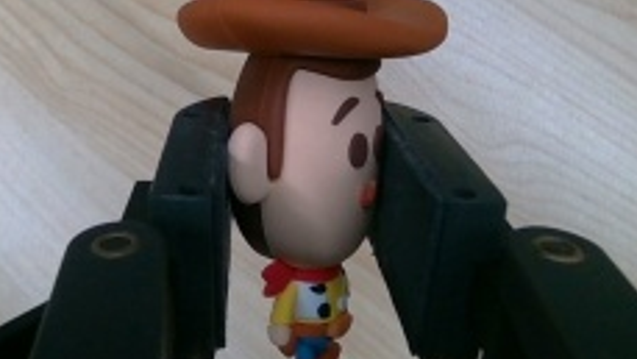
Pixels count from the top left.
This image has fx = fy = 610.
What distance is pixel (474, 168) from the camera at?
About 0.087 m from the camera.

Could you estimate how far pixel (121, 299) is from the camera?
The camera is 0.063 m from pixel (121, 299).

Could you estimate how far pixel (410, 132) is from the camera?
Depth: 0.098 m.

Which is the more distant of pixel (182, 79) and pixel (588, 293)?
The farther one is pixel (182, 79).

